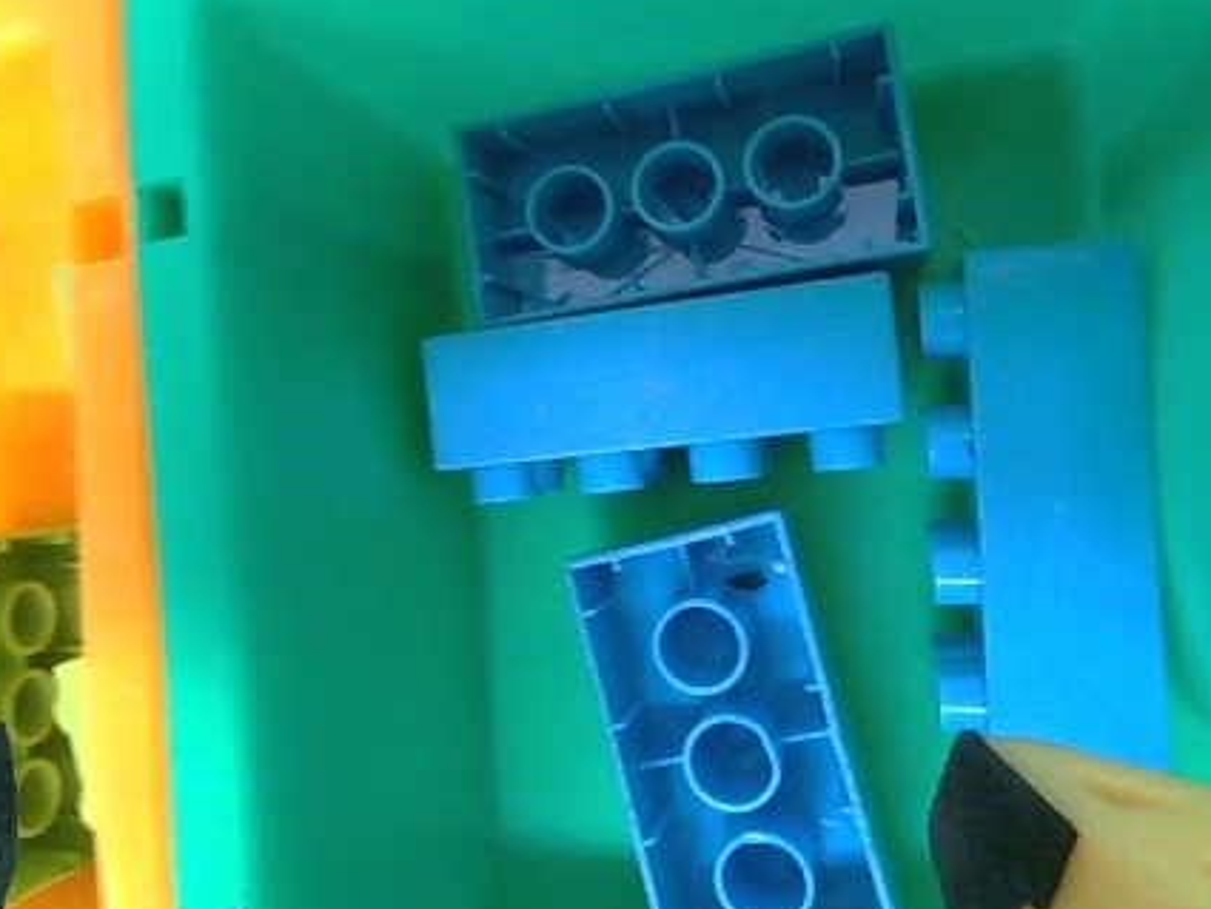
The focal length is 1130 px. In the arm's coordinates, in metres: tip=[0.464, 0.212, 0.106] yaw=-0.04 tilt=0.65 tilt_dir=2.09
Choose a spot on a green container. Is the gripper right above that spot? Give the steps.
Green container: at (292, 528)
Where the gripper would land: (652, 662)
Offset right in the picture: about -0.033 m
Offset up in the picture: about 0.021 m
Picture right, in the arm's axes = (cos(yaw), sin(yaw)) = (cos(-0.04), sin(-0.04)) = (0.999, -0.040)
Picture up, in the arm's axes = (-sin(yaw), cos(yaw)) = (0.040, 0.999)
Move = offset right * picture right + offset up * picture up = -0.033 * (0.999, -0.040) + 0.021 * (0.040, 0.999) = (-0.032, 0.022) m
Goal = tip + move = (0.464, 0.212) + (-0.032, 0.022) = (0.432, 0.234) m
Distance to move = sqrt((-0.032)^2 + 0.022^2) = 0.039 m
Lined up (within 0.02 m)? 0.039 >= 0.02, so no
